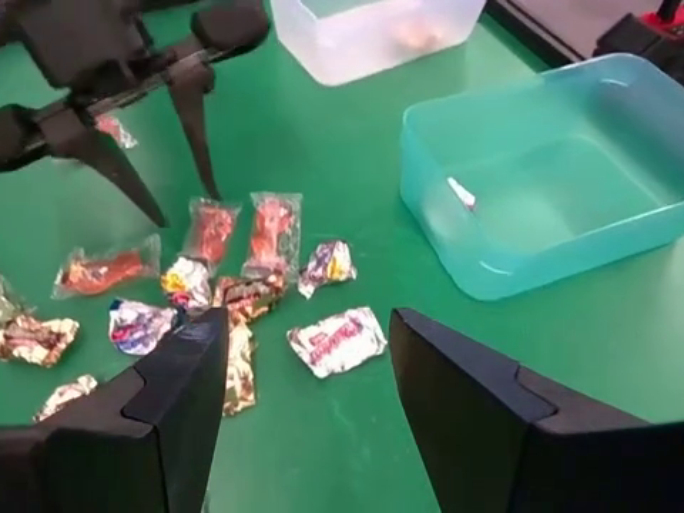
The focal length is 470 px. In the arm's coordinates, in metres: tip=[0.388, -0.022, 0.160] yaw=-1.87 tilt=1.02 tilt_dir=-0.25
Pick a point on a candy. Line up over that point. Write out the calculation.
Candy: at (334, 344)
Spot straight below the gripper: (322, 484)
Offset right in the image ~ 0.010 m
Offset up in the image ~ 0.073 m
Image right, in the arm's axes = (cos(yaw), sin(yaw)) = (cos(-1.87), sin(-1.87)) = (-0.295, -0.956)
Image up, in the arm's axes = (-sin(yaw), cos(yaw)) = (0.956, -0.295)
Move = offset right * image right + offset up * image up = 0.010 * (-0.295, -0.956) + 0.073 * (0.956, -0.295) = (0.067, -0.031) m
Target = tip + move = (0.388, -0.022) + (0.067, -0.031) = (0.455, -0.053) m
Length of the move = sqrt(0.067**2 + (-0.031)**2) = 0.074 m
Lined up before moving (within 0.02 m)? 0.074 >= 0.02, so no
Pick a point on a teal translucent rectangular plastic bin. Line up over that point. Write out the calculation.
Teal translucent rectangular plastic bin: at (587, 151)
Spot straight below the gripper: (322, 484)
Offset right in the image ~ 0.217 m
Offset up in the image ~ 0.231 m
Image right, in the arm's axes = (cos(yaw), sin(yaw)) = (cos(-1.87), sin(-1.87)) = (-0.295, -0.956)
Image up, in the arm's axes = (-sin(yaw), cos(yaw)) = (0.956, -0.295)
Move = offset right * image right + offset up * image up = 0.217 * (-0.295, -0.956) + 0.231 * (0.956, -0.295) = (0.157, -0.276) m
Target = tip + move = (0.388, -0.022) + (0.157, -0.276) = (0.545, -0.298) m
Length of the move = sqrt(0.157**2 + (-0.276)**2) = 0.318 m
Lined up before moving (within 0.02 m)? 0.318 >= 0.02, so no
